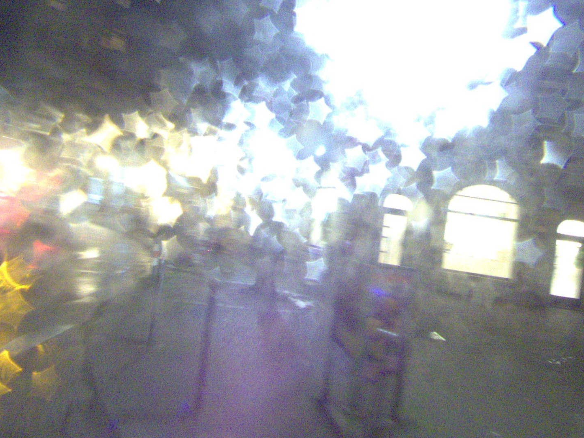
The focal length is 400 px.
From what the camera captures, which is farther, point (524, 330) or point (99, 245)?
point (99, 245)

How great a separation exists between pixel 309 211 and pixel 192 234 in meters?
6.05

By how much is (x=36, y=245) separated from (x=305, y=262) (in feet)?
26.3

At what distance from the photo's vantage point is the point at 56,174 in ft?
114

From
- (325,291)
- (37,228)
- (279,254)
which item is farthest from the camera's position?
(37,228)

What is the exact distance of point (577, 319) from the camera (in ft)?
32.9

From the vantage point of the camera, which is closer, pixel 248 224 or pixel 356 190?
pixel 356 190

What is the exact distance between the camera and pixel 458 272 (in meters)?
12.3

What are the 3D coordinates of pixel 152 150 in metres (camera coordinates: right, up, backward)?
(-9.94, 4.74, -29.50)

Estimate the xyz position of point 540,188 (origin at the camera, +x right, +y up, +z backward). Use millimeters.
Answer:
(7643, 903, -11959)

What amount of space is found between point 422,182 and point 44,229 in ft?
41.8

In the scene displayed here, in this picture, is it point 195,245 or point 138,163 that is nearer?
point 195,245

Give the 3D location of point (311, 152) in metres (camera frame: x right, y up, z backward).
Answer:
(0.78, 2.45, -15.43)

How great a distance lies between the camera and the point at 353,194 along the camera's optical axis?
1252 cm

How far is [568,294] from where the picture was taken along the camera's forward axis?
40.7 ft

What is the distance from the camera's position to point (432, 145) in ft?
40.1

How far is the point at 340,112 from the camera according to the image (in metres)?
2.92

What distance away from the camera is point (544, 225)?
11.9m

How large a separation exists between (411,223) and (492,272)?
4.58 meters

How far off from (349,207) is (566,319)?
6.49 m

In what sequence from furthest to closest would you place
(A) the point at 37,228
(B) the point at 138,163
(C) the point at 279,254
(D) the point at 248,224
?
(B) the point at 138,163 → (D) the point at 248,224 → (A) the point at 37,228 → (C) the point at 279,254

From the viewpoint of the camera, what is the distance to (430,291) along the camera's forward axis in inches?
471

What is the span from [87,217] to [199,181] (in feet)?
21.6
